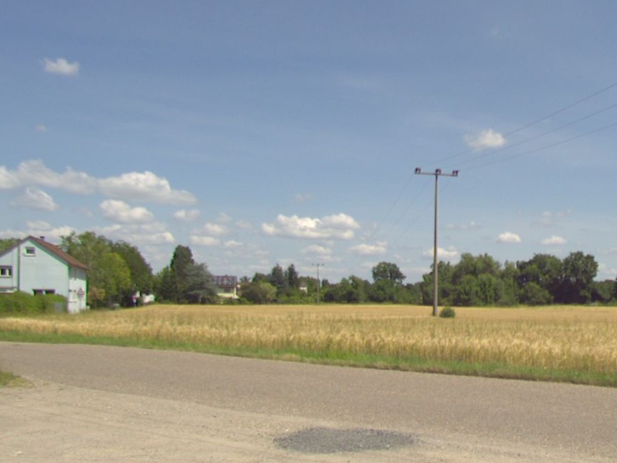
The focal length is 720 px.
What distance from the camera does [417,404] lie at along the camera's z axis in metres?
9.32

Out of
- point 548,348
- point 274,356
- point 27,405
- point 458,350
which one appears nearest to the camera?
point 27,405

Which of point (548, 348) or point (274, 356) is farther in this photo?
point (274, 356)

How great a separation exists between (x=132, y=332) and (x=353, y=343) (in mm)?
10431

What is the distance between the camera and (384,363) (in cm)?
1447

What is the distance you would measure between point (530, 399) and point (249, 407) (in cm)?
374

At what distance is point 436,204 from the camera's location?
61.2 m

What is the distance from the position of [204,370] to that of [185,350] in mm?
5857

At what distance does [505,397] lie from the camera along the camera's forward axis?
9.48m

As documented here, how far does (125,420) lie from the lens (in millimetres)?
9219

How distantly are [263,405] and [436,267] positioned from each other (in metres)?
52.1

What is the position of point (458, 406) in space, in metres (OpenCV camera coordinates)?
(1.92, 2.18, 8.97)

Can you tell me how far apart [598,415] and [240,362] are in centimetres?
950

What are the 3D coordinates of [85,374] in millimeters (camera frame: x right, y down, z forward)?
(-3996, 2579, 14040)

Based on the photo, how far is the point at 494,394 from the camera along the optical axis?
390 inches

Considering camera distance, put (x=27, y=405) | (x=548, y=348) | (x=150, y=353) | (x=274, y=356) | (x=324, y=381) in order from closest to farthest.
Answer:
1. (x=27, y=405)
2. (x=324, y=381)
3. (x=548, y=348)
4. (x=274, y=356)
5. (x=150, y=353)

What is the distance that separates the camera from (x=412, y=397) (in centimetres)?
985

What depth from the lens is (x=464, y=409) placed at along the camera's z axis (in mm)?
8578

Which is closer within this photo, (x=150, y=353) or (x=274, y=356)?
(x=274, y=356)

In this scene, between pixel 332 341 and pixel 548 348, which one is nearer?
pixel 548 348

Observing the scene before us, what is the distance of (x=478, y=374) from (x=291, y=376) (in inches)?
129

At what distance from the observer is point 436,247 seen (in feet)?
200

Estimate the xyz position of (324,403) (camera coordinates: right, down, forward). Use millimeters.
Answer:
(223, 2264, 9754)
